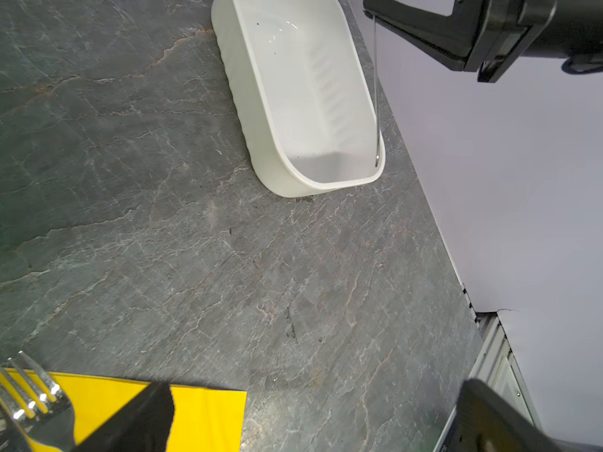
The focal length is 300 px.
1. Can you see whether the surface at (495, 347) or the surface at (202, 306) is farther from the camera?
The surface at (495, 347).
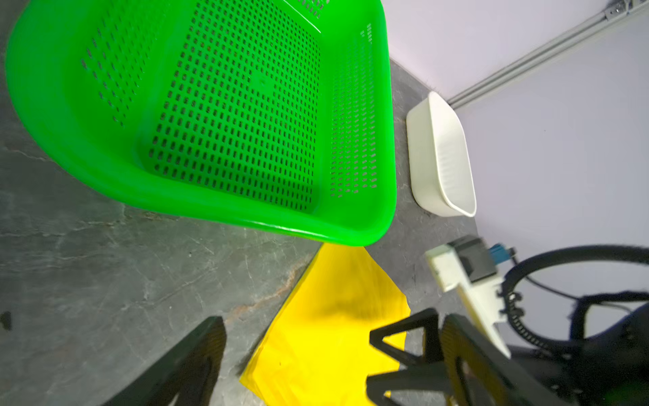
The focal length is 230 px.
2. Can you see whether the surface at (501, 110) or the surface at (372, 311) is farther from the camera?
The surface at (501, 110).
